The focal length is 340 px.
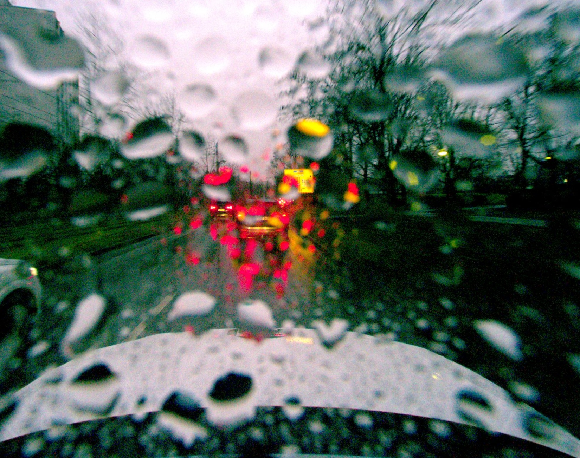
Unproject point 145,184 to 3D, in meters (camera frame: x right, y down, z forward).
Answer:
(-30.64, -9.25, 67.85)

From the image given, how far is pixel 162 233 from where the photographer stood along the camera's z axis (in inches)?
617

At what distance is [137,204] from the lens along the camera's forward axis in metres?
63.1

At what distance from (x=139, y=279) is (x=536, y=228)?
1329 cm

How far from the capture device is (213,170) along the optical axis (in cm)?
3508

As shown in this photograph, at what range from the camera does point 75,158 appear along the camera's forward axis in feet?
84.3

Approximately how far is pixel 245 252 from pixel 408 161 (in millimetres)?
35427

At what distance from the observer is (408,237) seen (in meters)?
11.7

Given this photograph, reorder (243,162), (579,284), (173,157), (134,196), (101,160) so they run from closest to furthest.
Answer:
1. (579,284)
2. (101,160)
3. (173,157)
4. (243,162)
5. (134,196)

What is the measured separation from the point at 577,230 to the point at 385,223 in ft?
24.6

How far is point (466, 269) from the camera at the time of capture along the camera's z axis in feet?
22.5

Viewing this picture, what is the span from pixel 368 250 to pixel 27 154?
131 feet

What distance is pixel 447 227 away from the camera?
14.0 meters

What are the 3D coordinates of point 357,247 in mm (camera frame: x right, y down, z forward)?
(1807, 469, 9875)

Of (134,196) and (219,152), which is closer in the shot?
(219,152)

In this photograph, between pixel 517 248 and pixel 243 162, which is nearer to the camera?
pixel 517 248

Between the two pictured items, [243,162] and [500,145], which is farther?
[243,162]

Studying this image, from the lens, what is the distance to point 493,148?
34.8 meters

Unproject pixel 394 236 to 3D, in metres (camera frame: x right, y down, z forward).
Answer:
(3.37, 0.22, 11.88)

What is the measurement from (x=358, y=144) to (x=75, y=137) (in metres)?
25.1

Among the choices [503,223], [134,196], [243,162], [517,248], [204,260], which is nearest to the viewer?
[204,260]

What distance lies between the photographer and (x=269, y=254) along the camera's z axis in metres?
11.2

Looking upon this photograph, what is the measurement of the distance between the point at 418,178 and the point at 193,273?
4876 centimetres
